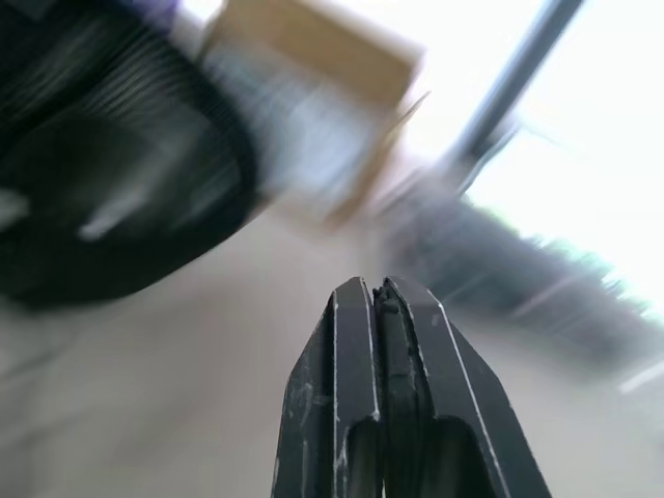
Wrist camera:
The image puts the surface at <296, 400> at a depth of 0.06 metres.
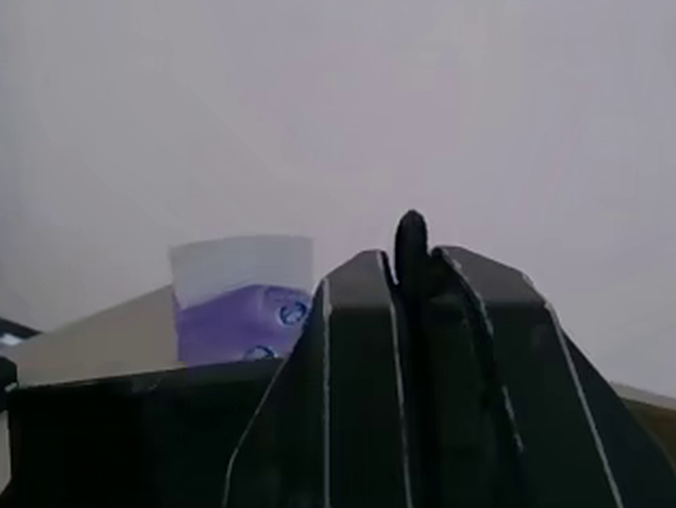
The image puts the surface at <415, 353> at a depth of 0.07 metres.
